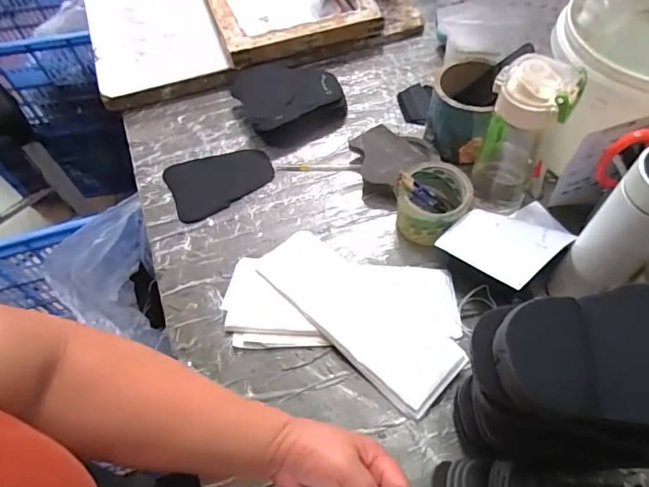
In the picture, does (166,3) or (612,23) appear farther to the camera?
(166,3)

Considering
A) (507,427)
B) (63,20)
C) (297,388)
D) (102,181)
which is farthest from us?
(102,181)

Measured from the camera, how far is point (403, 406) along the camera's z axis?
50.3 cm

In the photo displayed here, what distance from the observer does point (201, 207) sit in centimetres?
66.8

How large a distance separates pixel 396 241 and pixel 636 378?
34.7 centimetres

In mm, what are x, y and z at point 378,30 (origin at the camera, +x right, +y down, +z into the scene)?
(95, -369, 820)

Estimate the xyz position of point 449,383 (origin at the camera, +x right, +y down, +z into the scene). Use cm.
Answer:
(13.7, 15.3, 51.4)

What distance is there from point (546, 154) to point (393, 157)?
0.677 ft

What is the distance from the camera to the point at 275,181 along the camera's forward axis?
26.88 inches

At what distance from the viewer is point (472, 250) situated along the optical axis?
536 millimetres

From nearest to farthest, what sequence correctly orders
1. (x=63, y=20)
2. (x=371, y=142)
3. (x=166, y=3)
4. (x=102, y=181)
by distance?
(x=371, y=142) < (x=166, y=3) < (x=63, y=20) < (x=102, y=181)

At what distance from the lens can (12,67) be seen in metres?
1.206

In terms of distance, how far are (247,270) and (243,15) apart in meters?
0.625

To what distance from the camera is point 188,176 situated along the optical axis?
69.4cm

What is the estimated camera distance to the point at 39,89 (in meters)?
1.269

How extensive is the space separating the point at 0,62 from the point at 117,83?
25.67 inches

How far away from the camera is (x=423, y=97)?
2.577ft

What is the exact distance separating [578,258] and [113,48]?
783 millimetres

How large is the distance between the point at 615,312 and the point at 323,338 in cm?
31.0

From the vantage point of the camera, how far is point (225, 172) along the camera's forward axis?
2.287ft

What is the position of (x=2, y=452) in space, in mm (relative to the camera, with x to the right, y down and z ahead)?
(-156, 102, 238)

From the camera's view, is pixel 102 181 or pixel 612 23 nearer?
pixel 612 23

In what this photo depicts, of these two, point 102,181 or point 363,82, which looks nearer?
point 363,82
